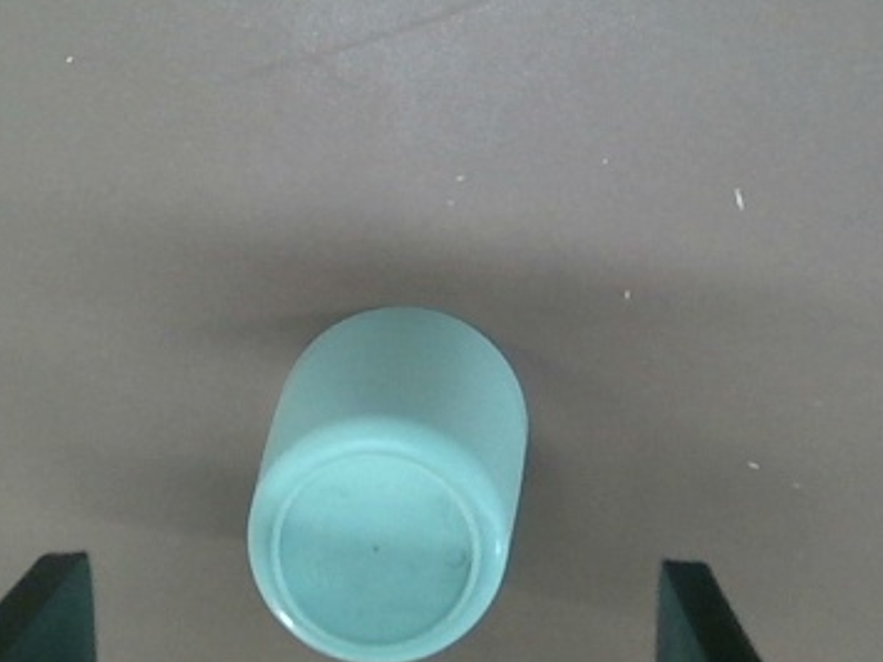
<question>camera to the light blue cup distance pls
Use cm. Round it.</question>
<answer>20 centimetres</answer>
<question>Not the length, the width: how wide is the light blue cup in cm? Round it.</question>
<answer>6 centimetres</answer>
